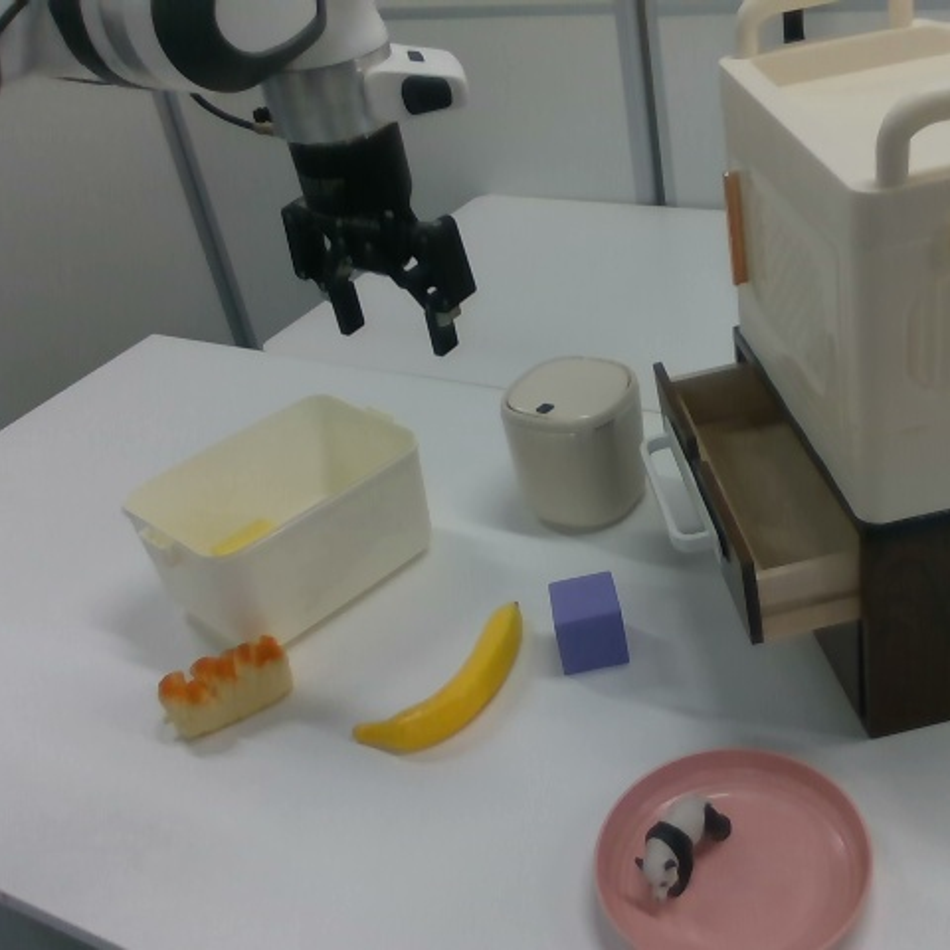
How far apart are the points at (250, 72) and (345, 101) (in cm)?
8.5
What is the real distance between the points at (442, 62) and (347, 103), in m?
0.073
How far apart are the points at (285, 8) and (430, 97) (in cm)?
12.2
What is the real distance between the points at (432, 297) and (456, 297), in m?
0.021
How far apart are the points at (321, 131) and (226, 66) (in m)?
0.101
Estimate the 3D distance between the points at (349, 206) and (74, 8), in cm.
19.8
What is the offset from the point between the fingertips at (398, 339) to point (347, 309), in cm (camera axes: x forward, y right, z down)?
0.8, -4.1, -2.3
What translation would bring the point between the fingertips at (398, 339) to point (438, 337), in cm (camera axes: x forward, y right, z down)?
-3.9, 3.6, 0.3
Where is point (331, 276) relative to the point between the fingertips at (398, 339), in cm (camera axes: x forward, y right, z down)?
-2.8, -4.4, -4.3
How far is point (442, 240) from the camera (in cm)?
82.0
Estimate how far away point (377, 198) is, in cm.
80.8
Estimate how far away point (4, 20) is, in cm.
68.1
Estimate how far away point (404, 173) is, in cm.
82.2
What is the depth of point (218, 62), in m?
0.669
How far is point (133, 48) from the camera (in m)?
0.669
